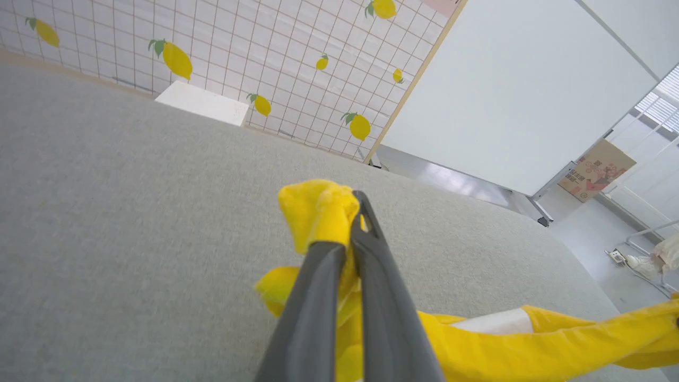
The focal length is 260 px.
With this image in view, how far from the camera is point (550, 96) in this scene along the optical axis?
1111 mm

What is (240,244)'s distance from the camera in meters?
0.22

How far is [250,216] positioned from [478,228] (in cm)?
36.3

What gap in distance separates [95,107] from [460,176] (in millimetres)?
1508

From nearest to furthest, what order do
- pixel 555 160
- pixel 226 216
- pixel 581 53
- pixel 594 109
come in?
pixel 226 216 < pixel 581 53 < pixel 594 109 < pixel 555 160

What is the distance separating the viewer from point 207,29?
0.69m

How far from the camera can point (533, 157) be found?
1344mm

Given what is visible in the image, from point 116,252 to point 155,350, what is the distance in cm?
7.7

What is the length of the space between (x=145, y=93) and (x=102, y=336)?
0.87 metres

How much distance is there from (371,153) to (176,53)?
697 mm

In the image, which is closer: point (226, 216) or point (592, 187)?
point (226, 216)

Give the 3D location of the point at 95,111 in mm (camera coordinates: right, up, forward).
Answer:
(-269, 77, 276)

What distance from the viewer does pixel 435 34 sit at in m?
0.75

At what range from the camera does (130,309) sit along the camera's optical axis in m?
0.16

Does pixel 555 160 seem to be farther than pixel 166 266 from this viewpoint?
Yes

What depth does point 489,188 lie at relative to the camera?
152.7 cm

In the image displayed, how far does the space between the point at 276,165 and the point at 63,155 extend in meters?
0.20

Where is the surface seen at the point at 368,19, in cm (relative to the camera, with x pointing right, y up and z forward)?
(8.6, 44.9, 70.9)

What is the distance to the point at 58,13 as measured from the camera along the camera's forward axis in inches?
24.59

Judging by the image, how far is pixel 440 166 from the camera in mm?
1379

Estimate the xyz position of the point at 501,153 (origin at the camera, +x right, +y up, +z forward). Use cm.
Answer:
(83.0, 14.5, 129.9)

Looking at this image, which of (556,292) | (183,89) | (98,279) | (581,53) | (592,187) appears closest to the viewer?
(98,279)

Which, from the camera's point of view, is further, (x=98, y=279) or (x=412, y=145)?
(x=412, y=145)
